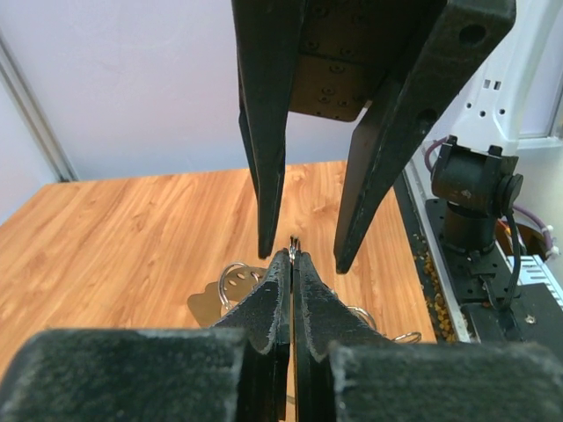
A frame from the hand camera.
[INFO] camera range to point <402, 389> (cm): 3
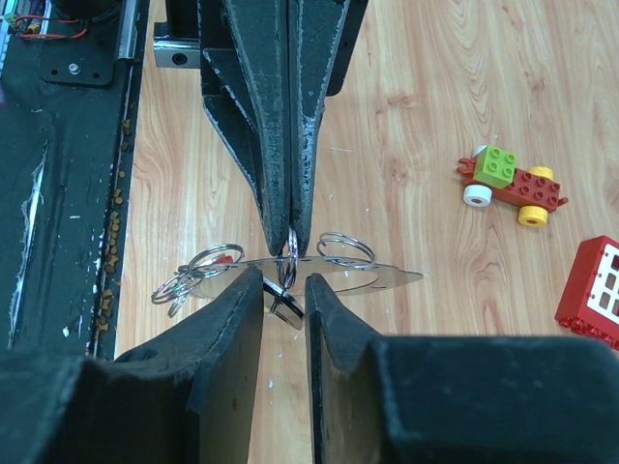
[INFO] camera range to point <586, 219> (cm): 47
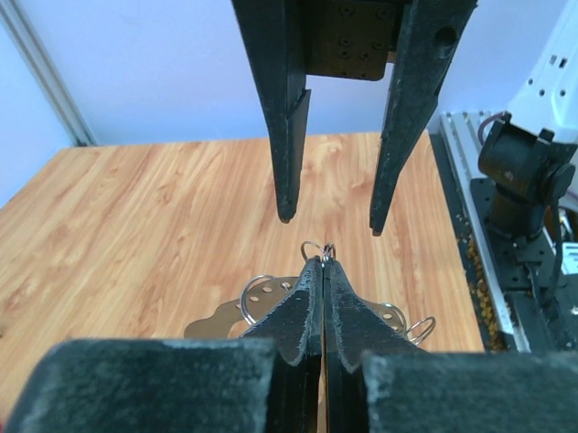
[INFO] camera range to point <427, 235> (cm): 50
